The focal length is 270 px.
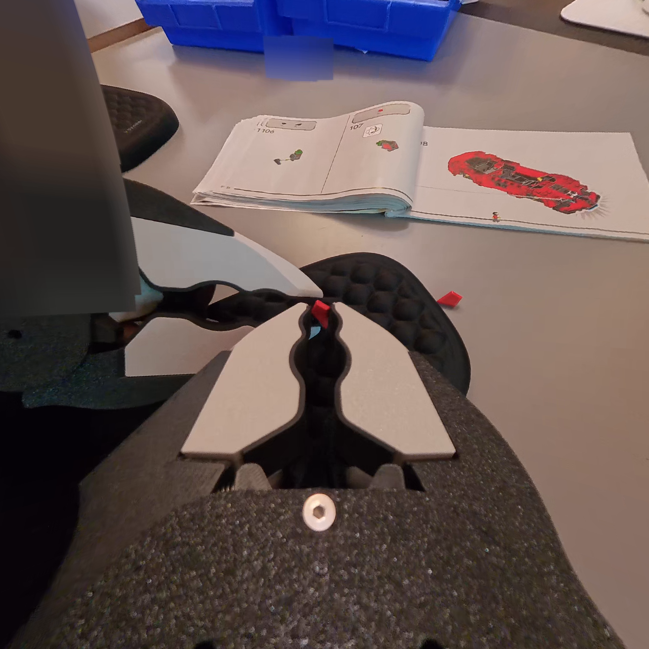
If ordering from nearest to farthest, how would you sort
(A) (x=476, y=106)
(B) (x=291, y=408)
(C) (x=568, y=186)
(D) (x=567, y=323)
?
(B) (x=291, y=408) → (D) (x=567, y=323) → (C) (x=568, y=186) → (A) (x=476, y=106)

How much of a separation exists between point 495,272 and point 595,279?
6.2 cm

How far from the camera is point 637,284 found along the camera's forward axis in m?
0.18

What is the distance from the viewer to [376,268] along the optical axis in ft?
0.58

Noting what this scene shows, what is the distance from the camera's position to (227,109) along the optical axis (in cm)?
32.1

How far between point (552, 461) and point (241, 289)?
0.578ft

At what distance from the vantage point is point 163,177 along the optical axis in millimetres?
272

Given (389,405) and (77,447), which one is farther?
(77,447)

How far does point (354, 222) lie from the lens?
0.22 m

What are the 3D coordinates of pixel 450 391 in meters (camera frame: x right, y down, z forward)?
(0.037, 0.020, 0.080)

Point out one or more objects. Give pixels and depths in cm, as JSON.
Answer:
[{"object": "open instruction booklet", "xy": [316, 165], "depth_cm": 25.1}]

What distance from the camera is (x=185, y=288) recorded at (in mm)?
118

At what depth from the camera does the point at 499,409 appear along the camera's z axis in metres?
0.15

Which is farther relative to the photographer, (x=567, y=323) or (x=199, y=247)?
(x=567, y=323)

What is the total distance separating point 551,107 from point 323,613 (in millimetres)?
411

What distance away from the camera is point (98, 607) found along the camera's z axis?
0.04m

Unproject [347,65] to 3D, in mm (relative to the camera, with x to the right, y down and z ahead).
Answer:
(29, -327, 344)

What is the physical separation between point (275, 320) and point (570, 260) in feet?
0.69
